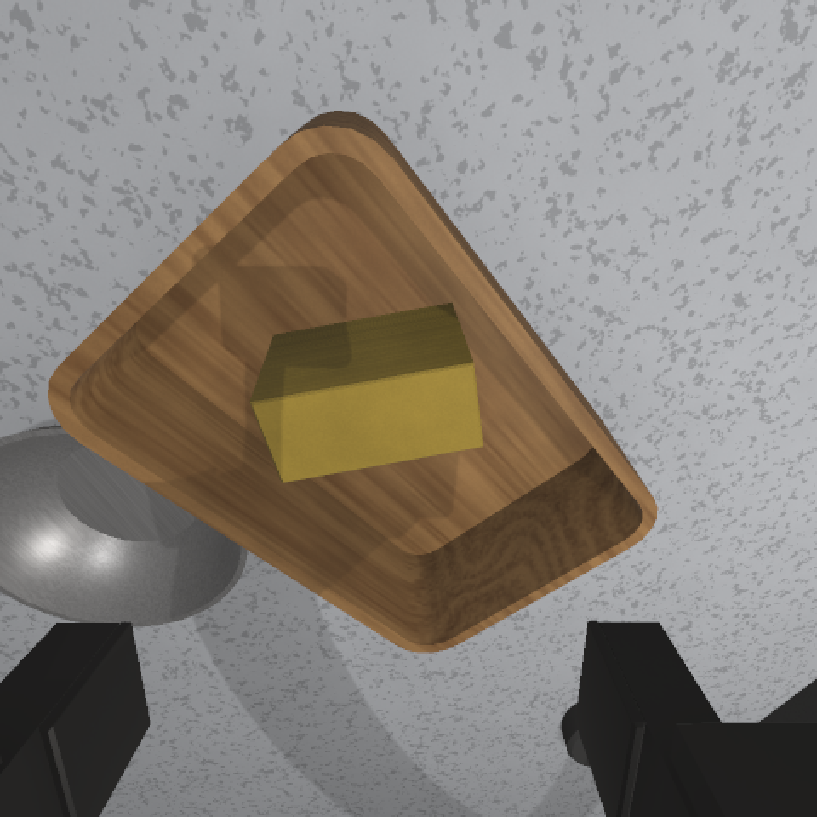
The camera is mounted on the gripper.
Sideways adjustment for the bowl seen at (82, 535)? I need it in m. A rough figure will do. 0.16 metres to the left
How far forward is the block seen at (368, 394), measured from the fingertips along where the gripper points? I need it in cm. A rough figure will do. 9 centimetres
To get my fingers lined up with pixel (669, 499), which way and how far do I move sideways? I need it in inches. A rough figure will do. 6 inches to the right
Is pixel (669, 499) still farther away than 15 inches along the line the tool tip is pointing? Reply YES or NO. NO
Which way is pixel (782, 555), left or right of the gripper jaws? Right
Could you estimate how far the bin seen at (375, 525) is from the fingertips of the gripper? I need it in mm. 190 millimetres
